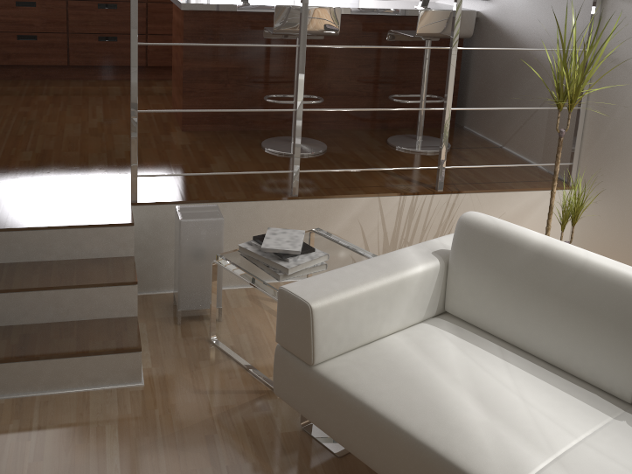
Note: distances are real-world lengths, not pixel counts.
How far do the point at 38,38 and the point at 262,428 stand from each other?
167 inches

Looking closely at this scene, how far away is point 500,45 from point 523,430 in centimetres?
310

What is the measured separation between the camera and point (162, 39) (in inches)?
238

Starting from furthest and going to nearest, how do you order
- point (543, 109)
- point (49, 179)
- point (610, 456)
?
point (543, 109) > point (49, 179) > point (610, 456)

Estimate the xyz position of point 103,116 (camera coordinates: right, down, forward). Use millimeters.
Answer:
(-1392, -782, 4911)

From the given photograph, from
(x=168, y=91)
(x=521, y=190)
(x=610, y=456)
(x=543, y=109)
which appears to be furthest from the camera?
(x=168, y=91)

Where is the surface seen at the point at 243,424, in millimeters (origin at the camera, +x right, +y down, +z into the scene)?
(-254, 643, 2763)

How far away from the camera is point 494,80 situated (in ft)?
15.7

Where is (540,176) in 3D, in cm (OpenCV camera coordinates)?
(122, -34, 422)

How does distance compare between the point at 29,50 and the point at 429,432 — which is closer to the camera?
the point at 429,432

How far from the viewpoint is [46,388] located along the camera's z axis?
284 cm

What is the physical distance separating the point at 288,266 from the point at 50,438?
39.3 inches

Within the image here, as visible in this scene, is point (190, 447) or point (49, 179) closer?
point (190, 447)

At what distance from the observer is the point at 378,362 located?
243cm

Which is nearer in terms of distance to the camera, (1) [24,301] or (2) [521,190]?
(1) [24,301]

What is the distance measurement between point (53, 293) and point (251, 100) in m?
2.14

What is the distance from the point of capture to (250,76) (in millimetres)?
4659

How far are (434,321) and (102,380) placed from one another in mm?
1231

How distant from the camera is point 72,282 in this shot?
3.01 meters

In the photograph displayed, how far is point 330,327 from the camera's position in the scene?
7.93 ft

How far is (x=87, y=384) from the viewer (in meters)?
2.88

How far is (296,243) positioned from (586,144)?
1.82 m

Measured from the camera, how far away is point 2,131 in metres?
4.43
